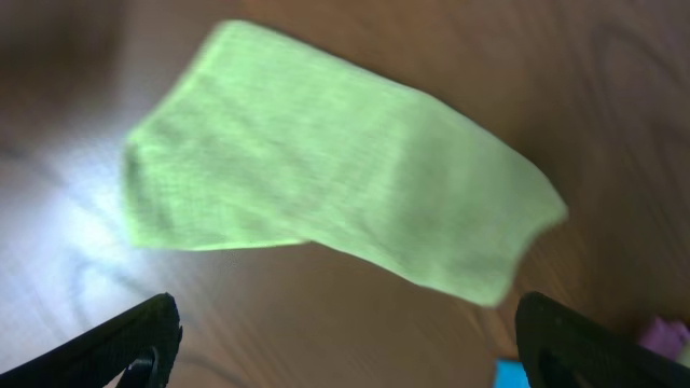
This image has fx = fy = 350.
Estimate depth: the point at (532, 102). A rough figure will do. 30 cm
Estimate depth: the point at (647, 17). A rough figure will do. 31 cm
Estimate depth: the point at (121, 41). A rough figure will do. 26 cm
Estimate depth: the point at (342, 99). A rough figure will do. 28 cm
Estimate depth: the point at (487, 218). A rough figure will do. 30 cm
Estimate depth: the point at (307, 148). A rough figure will do. 28 cm
What's the camera's distance to the point at (219, 175)? A rough figure will do. 27 cm
